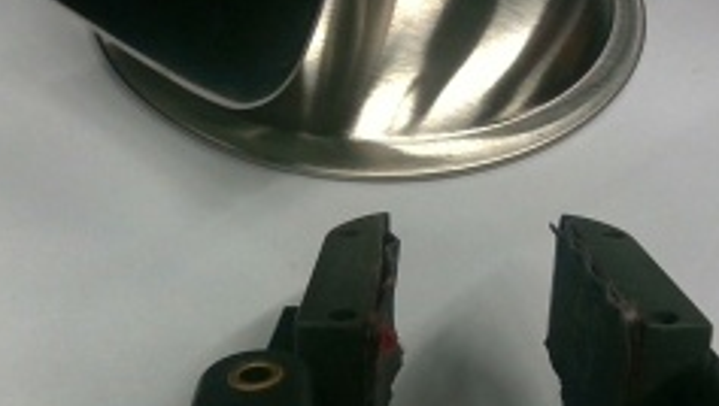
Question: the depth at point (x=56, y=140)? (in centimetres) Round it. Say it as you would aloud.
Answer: Fifteen centimetres

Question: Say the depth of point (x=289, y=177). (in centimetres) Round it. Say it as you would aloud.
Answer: Fifteen centimetres

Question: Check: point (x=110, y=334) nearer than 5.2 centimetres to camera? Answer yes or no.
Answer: No

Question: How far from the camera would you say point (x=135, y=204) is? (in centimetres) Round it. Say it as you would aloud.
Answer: Fourteen centimetres

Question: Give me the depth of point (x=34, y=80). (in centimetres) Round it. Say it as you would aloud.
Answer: Seventeen centimetres

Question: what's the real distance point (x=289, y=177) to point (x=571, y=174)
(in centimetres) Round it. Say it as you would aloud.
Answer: Six centimetres

